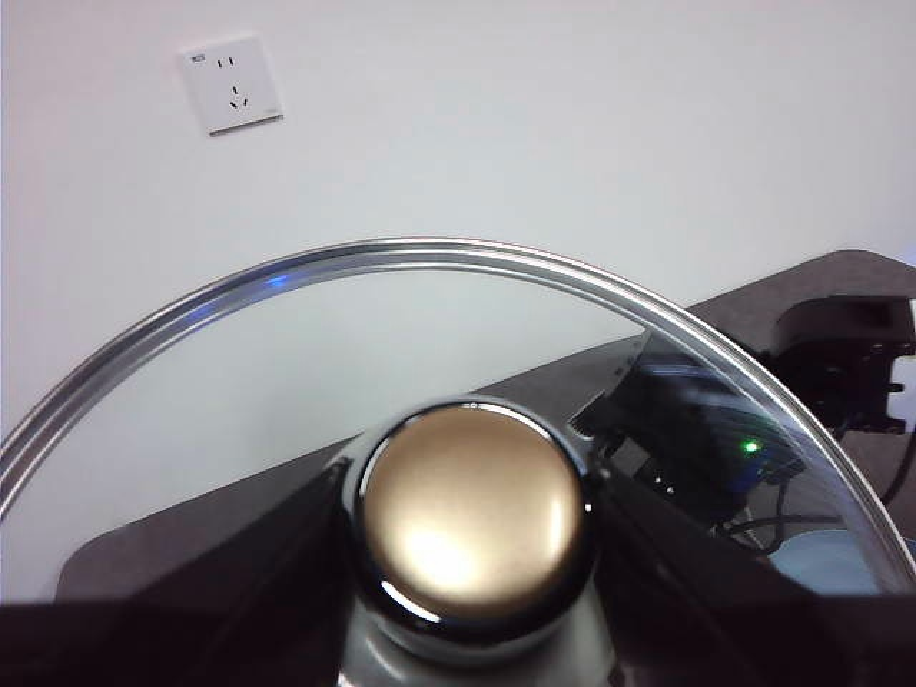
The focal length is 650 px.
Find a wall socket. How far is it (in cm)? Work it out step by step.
Location: (228, 82)
Edge pixels: (191, 96), (271, 74)
Apparent size = √((271 − 191)² + (96 − 74)²) = 83 px
Physical size ≈ 8.9 cm
Distance = focal length × physical size ÷ apparent size = 650 × 8.9 ÷ 83 = 69.7 cm
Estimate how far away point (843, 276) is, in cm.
112.6
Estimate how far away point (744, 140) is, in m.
1.04
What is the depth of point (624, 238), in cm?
103.9
